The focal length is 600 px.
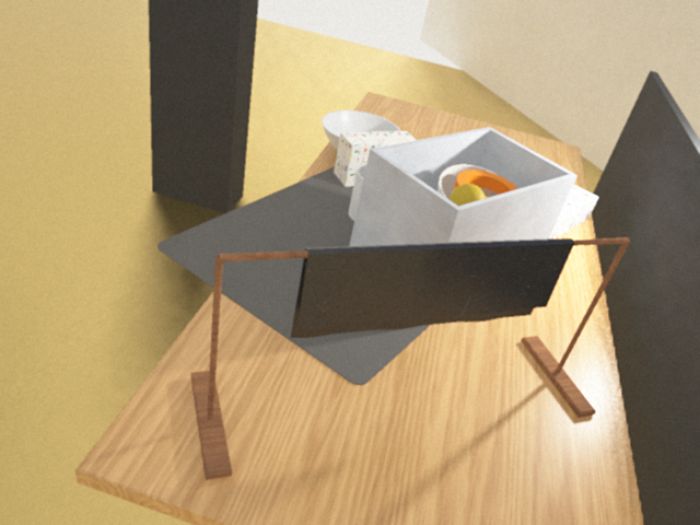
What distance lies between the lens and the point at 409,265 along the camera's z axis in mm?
676

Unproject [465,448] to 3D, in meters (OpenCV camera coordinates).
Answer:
(0.151, 0.244, 0.782)

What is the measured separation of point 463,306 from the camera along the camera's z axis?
29.33 inches

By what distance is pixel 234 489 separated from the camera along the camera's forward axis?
678 mm

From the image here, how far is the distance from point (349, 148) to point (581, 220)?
0.553 meters

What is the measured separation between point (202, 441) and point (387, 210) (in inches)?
17.85

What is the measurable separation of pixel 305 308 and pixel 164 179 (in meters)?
2.252

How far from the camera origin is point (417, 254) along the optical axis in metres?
0.670

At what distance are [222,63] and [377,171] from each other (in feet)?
5.368

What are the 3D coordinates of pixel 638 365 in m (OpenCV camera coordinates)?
(0.543, 0.195, 1.124)

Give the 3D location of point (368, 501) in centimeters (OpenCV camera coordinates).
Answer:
(2.1, 27.8, 69.5)

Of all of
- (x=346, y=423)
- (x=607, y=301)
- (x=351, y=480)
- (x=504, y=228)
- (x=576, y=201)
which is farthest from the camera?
(x=607, y=301)

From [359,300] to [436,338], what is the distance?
30.7 cm

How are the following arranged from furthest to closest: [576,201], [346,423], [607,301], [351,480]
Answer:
[607,301] > [576,201] > [346,423] > [351,480]

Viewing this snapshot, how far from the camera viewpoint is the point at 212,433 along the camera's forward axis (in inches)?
28.30

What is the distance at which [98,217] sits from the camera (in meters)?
2.550

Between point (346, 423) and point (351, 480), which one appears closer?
point (351, 480)

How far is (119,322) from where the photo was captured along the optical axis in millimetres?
2070

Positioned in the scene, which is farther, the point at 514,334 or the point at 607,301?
the point at 607,301

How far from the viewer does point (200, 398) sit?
29.85 inches

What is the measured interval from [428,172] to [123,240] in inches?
68.76

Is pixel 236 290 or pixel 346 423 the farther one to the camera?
pixel 236 290

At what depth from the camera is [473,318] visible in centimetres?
79.1
